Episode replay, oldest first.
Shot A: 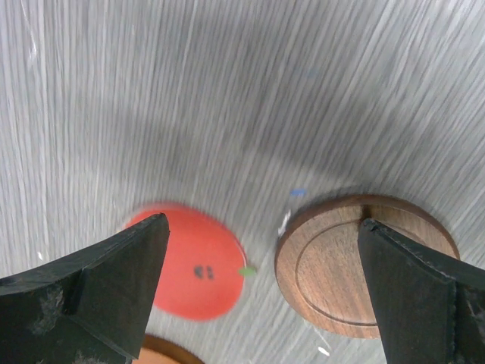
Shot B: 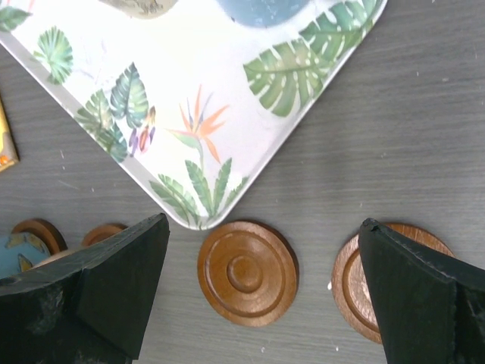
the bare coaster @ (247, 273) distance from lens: 33.2 centimetres.
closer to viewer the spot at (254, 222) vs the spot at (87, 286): The spot at (87, 286).
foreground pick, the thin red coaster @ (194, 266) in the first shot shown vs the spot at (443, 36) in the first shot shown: The spot at (443, 36) in the first shot shown.
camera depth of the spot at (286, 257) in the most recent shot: 31.0 centimetres.
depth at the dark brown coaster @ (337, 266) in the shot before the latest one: 15.9 centimetres.
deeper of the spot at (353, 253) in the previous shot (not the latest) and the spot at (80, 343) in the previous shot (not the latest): The spot at (353, 253) in the previous shot (not the latest).
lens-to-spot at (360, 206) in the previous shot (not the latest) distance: 14.2 centimetres.
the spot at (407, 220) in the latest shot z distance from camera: 27.1 centimetres.
